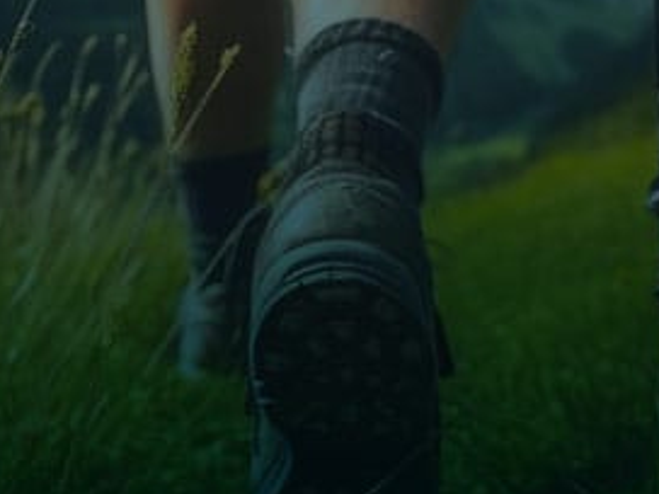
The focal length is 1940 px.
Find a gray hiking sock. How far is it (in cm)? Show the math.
Location: (367, 100)
Opposite edges: (357, 20), (413, 199)
Span in the image = √((413 - 357)² + (199 - 20)²) = 188 px
True span ≈ 11.1 cm
Depth = focal length · true span / span in the image = 1940 · 11.1 / 188 = 114.5 cm
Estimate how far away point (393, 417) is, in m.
1.079
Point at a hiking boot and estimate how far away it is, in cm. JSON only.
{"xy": [345, 420], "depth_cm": 107.8}
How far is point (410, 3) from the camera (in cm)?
115.2
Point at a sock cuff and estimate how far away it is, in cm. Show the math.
Location: (374, 39)
Opposite edges: (308, 39), (442, 59)
Span in the image = √((442 - 308)² + (59 - 39)²) = 135 px
True span ≈ 8.0 cm
Depth = focal length · true span / span in the image = 1940 · 8.0 / 135 = 115.0 cm
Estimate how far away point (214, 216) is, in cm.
160.4
